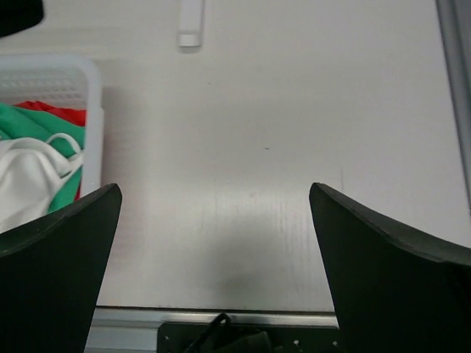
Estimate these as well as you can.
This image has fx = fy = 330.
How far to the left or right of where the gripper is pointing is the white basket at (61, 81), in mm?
169 millimeters to the left
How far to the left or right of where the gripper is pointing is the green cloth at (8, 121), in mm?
206 millimeters to the left
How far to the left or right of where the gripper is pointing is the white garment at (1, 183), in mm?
191 millimeters to the left
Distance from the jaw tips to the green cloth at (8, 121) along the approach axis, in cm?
15.2 centimeters
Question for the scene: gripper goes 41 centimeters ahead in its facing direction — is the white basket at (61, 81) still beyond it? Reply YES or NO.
NO
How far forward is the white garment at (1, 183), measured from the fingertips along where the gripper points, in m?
0.084 meters
